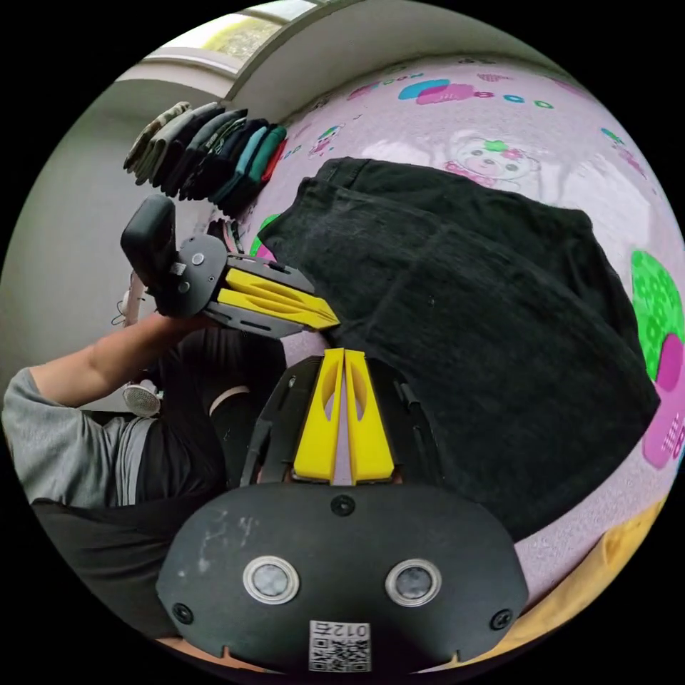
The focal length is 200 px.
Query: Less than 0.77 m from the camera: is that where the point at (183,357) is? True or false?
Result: True.
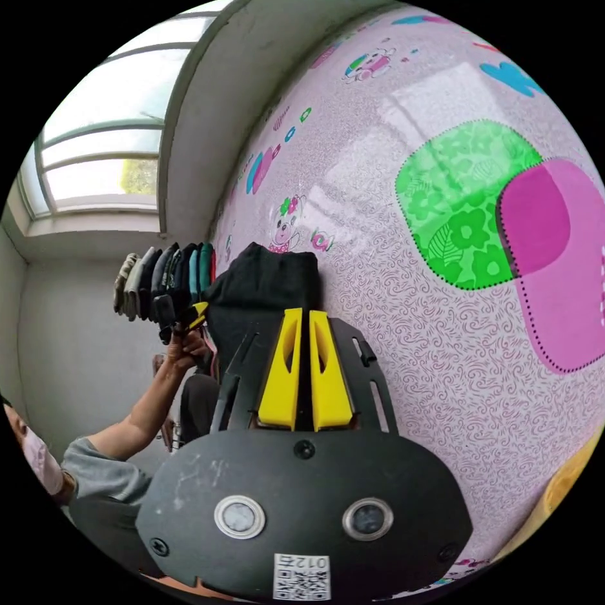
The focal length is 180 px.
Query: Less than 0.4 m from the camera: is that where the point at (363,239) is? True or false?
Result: True.
